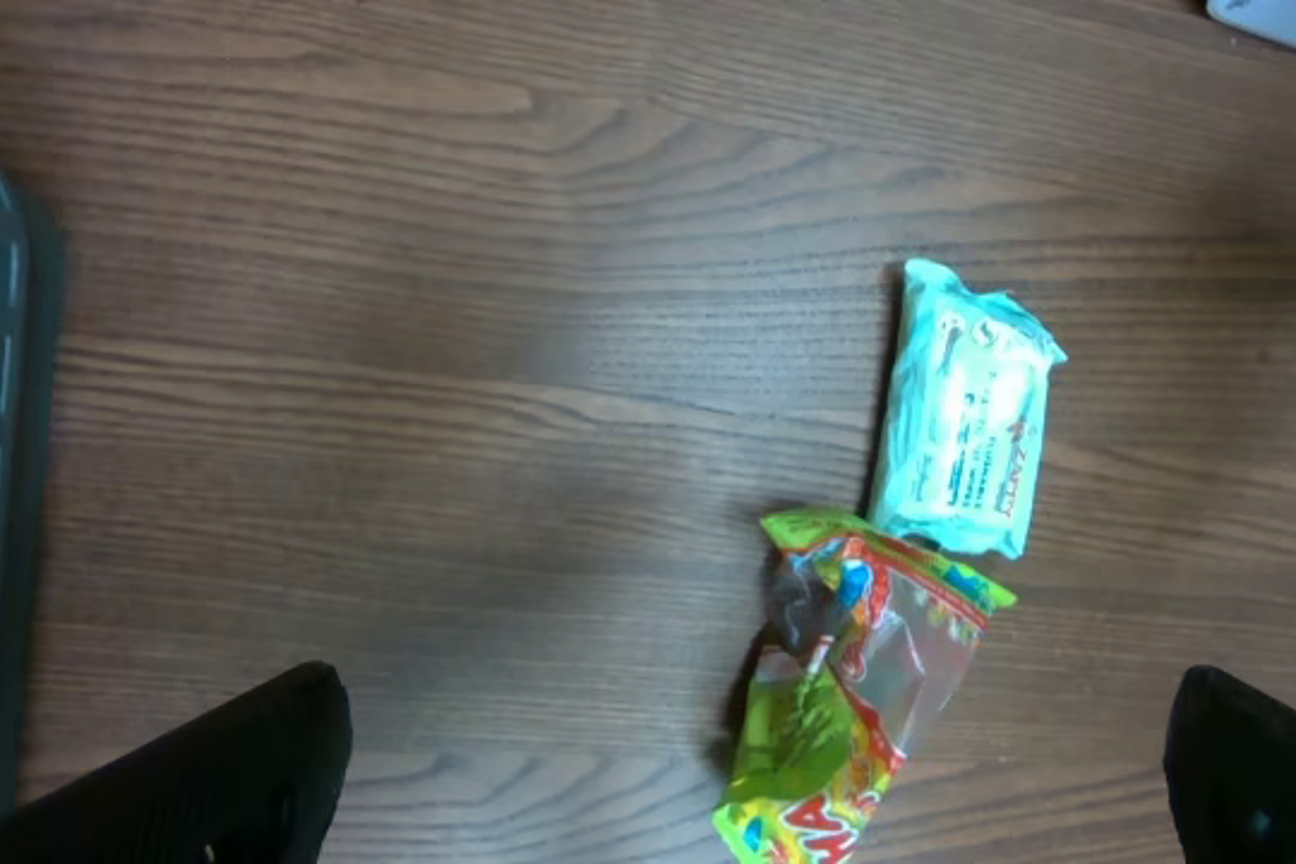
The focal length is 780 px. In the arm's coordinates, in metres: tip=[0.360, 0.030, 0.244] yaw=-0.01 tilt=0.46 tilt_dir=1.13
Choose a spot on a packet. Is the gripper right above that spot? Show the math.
Packet: pixel (961, 457)
Where the gripper would land: (626, 488)
Offset right in the picture ≈ 0.142 m
Offset up in the picture ≈ 0.014 m
Picture right, in the arm's axes = (cos(yaw), sin(yaw)) = (cos(-0.01), sin(-0.01)) = (1.000, -0.010)
Picture up, in the arm's axes = (-sin(yaw), cos(yaw)) = (0.010, 1.000)
Move = offset right × picture right + offset up × picture up = 0.142 × (1.000, -0.010) + 0.014 × (0.010, 1.000) = (0.142, 0.013) m
Goal = tip + move = (0.360, 0.030) + (0.142, 0.013) = (0.502, 0.043) m
Distance to move = √(0.142² + 0.013²) = 0.143 m
Lined up (within 0.02 m)? 0.143 ≥ 0.02, so no
